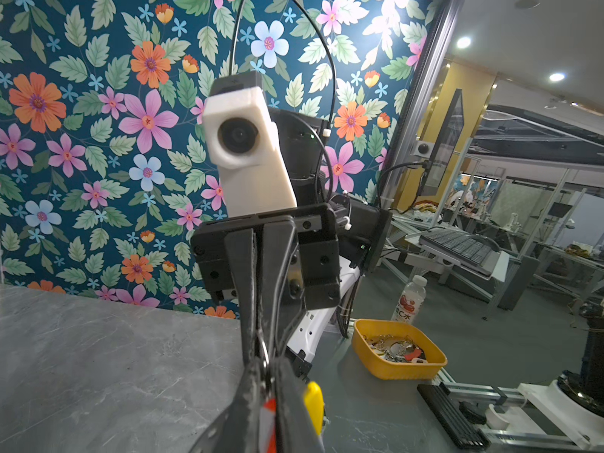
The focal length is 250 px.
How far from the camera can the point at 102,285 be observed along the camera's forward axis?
67.6 cm

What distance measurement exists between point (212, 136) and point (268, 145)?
1.26 inches

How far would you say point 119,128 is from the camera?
57.7cm

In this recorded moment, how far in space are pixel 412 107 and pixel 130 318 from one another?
0.887 m

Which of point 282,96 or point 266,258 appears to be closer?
point 266,258

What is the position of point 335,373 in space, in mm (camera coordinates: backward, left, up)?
(-661, -81, -353)

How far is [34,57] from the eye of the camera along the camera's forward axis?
50.0 centimetres

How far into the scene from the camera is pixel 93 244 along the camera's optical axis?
2.100 feet

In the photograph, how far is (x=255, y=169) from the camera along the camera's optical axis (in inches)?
6.67

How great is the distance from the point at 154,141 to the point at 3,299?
508 millimetres

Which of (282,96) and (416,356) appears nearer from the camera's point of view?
(282,96)

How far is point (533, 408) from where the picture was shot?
792mm

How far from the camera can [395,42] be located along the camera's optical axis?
659mm

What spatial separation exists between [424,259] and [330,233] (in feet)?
2.288

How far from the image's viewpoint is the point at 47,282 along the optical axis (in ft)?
2.089

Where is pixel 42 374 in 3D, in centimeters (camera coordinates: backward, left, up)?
(-41.3, 48.9, -26.1)
